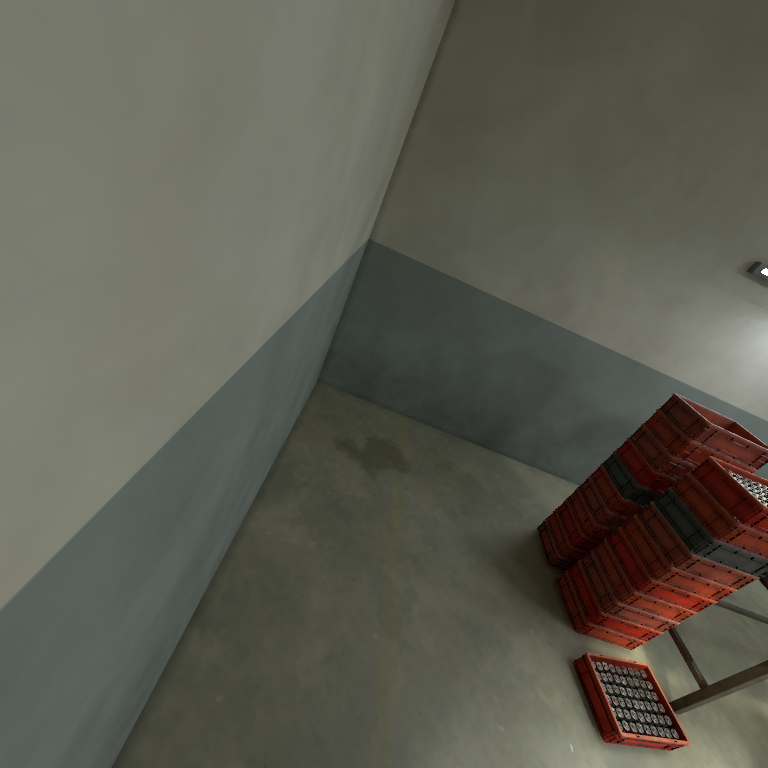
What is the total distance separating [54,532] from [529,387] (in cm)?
282.3

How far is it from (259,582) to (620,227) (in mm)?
2774

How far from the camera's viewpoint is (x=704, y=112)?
1840mm

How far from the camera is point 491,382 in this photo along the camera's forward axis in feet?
9.00

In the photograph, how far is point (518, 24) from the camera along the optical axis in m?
1.74

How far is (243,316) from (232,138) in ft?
0.90

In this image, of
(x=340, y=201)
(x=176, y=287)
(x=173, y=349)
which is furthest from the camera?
(x=340, y=201)

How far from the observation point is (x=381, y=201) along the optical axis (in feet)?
7.02

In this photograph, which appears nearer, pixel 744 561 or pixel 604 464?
pixel 744 561

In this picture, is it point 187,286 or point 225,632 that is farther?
point 225,632

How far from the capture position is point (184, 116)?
26.4 cm

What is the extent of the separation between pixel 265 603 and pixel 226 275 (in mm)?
1472

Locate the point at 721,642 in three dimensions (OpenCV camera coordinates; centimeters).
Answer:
(222.2, 170.2, 228.2)

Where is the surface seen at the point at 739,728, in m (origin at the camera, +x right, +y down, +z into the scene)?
(1.873, 1.815, 1.826)

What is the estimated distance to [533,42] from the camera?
1767 millimetres

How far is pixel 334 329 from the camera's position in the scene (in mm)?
2533

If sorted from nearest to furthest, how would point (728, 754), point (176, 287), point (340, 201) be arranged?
point (176, 287) → point (340, 201) → point (728, 754)

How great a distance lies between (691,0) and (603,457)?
284.2 centimetres

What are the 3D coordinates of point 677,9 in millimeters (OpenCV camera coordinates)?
(1410, -1800, 1666)

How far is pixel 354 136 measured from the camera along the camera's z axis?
0.81m

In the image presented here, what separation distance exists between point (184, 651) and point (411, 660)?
2.923 feet

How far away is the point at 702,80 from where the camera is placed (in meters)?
1.78

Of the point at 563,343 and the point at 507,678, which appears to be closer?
the point at 507,678
